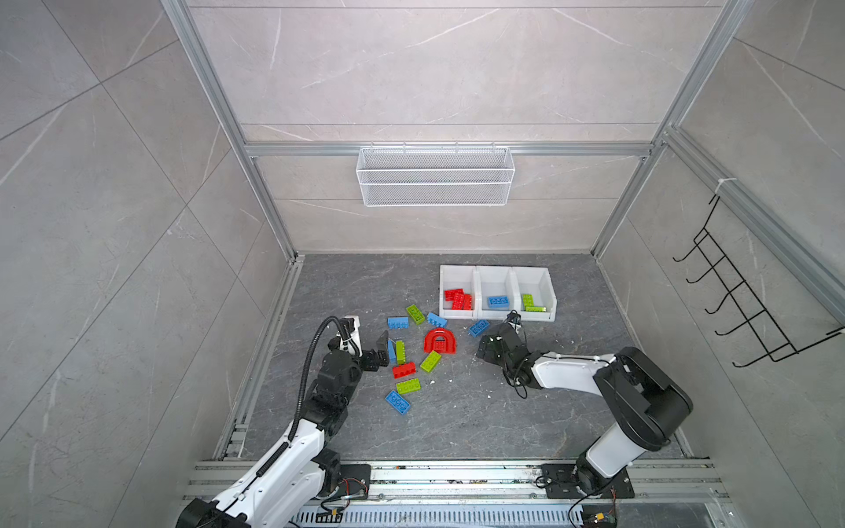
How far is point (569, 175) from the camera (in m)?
1.019
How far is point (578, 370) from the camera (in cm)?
56.1
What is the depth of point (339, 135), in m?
0.915
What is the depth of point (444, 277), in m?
1.080
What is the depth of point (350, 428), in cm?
83.3
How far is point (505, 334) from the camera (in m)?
0.735
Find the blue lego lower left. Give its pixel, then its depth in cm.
(401, 405), 84.9 cm
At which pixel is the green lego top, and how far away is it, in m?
(416, 314), 1.036 m
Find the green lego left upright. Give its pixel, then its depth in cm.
(400, 346), 95.6 cm
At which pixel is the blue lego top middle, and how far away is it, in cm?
(432, 319), 101.0 cm
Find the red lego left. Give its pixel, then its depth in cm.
(399, 371), 91.1 cm
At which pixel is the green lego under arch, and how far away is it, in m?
(433, 358), 0.937 m
